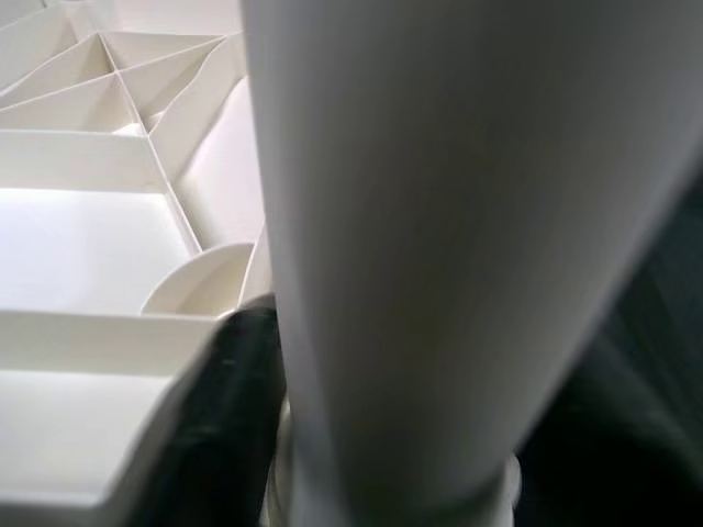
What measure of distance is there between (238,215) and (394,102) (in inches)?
6.91

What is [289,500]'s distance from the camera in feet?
0.22

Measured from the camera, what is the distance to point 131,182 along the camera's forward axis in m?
0.24

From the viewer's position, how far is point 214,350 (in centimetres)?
6.2

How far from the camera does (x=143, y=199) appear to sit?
22.4 centimetres

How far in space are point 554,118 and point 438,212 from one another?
1.4 centimetres

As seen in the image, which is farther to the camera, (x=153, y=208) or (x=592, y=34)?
(x=153, y=208)

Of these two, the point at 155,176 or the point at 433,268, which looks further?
the point at 155,176

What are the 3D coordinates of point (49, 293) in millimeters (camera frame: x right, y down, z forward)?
(-115, 13, 169)

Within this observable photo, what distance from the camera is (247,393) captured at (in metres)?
0.06

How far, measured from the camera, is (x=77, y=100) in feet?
0.97

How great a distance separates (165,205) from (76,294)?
65 mm

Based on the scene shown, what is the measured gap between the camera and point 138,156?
244 millimetres

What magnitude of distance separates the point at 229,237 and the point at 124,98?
173mm

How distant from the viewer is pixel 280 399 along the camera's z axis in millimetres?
63

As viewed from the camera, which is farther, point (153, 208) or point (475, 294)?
point (153, 208)

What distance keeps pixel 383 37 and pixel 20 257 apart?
0.21 m

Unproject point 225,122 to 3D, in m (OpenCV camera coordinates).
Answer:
(-0.081, -0.089, 0.290)

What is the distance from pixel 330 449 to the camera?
60 millimetres

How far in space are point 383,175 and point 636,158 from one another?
0.129 feet

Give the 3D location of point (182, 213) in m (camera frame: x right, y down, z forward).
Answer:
(-0.076, -0.020, 0.201)
